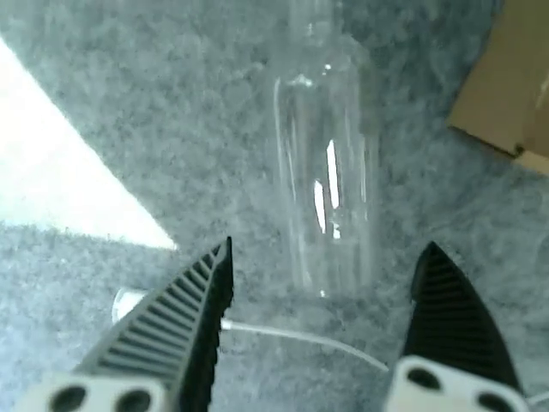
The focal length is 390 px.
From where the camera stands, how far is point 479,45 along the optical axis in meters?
0.151

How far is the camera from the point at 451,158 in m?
0.169

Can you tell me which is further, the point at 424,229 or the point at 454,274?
the point at 424,229

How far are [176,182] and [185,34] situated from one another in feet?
0.197

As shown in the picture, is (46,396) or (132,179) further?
(132,179)

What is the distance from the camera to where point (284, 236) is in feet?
0.605

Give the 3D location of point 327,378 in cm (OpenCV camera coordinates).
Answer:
(3.2, 9.9, 22.6)

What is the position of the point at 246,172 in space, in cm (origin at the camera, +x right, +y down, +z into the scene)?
(-1.2, -1.6, 17.0)

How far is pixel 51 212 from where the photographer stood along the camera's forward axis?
17.7 centimetres

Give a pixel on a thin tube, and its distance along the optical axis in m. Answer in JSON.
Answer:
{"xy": [300, 336], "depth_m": 0.212}

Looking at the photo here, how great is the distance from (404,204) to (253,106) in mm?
82

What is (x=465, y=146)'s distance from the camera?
6.54 inches

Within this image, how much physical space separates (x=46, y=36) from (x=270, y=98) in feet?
0.288

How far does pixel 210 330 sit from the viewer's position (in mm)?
102

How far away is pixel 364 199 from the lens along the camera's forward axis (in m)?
0.177

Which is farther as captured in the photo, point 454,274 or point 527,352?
point 527,352

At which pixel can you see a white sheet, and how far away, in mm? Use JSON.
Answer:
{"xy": [59, 172], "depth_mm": 168}

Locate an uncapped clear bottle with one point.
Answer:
[330,172]

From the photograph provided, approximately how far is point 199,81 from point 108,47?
1.39 inches

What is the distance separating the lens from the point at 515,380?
0.242ft
